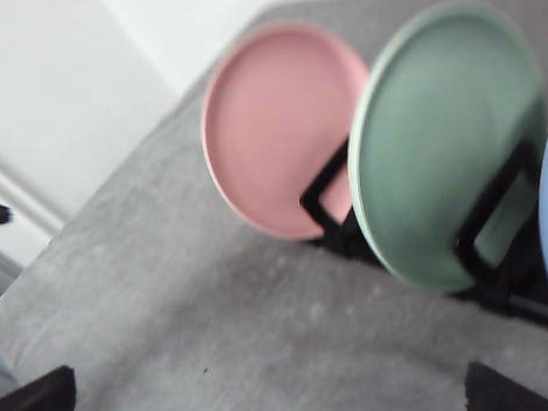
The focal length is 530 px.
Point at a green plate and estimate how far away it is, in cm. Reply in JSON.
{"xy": [452, 98], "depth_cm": 38.3}
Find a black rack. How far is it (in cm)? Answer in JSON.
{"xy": [514, 288], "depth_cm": 39.3}
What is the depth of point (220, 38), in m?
1.28
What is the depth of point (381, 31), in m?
0.74
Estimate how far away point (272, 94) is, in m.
0.51
